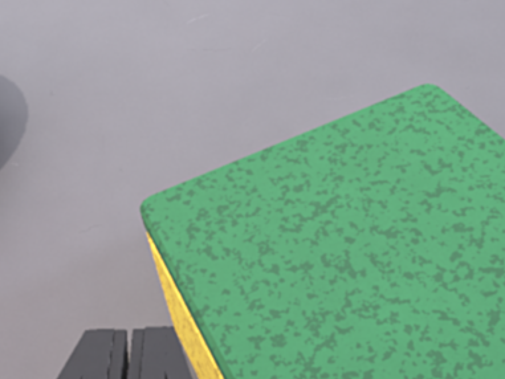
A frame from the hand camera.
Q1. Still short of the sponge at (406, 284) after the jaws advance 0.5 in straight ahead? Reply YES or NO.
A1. YES

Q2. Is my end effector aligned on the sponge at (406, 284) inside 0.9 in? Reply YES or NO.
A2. NO

